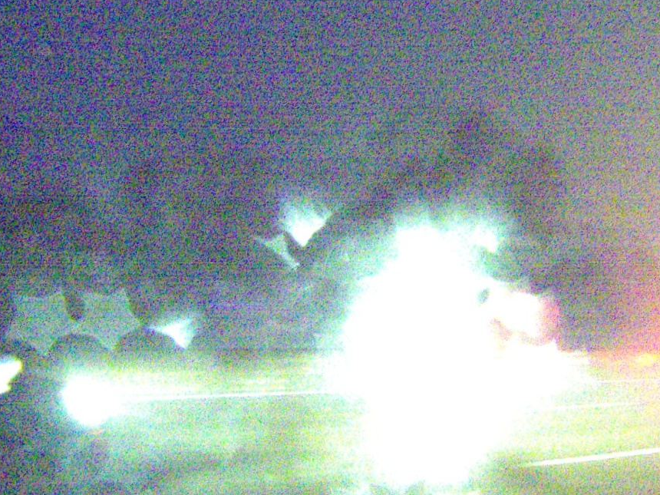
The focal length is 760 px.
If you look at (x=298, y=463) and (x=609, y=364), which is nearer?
(x=298, y=463)

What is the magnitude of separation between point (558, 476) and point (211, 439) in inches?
156

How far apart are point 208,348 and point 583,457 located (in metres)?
8.97

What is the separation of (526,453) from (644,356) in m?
16.0

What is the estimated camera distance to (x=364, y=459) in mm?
7920

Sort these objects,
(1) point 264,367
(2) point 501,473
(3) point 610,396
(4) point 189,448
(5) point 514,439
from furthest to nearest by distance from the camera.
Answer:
(1) point 264,367
(3) point 610,396
(5) point 514,439
(4) point 189,448
(2) point 501,473

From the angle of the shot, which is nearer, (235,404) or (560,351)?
(235,404)

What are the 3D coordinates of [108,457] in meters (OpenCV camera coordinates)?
(-2.29, 2.08, 7.67)

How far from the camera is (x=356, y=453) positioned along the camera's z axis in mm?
8113

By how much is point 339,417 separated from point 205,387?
4814mm

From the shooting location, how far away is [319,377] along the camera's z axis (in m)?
16.4

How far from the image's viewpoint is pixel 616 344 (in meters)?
22.2

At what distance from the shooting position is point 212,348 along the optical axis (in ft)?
50.9

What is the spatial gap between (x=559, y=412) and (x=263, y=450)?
5947 millimetres

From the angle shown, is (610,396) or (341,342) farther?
(341,342)

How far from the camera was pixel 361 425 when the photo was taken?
33.4 feet

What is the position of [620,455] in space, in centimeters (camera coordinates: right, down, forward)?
(328, 225, 830)

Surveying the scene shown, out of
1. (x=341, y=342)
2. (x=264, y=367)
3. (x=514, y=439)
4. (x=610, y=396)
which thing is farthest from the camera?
(x=341, y=342)

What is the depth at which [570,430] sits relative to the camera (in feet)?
33.0

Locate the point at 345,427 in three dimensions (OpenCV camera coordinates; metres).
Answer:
(0.21, 2.35, 10.11)

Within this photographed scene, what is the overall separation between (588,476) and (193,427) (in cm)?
498

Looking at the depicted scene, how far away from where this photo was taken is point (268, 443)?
875cm

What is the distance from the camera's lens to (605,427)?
10270mm
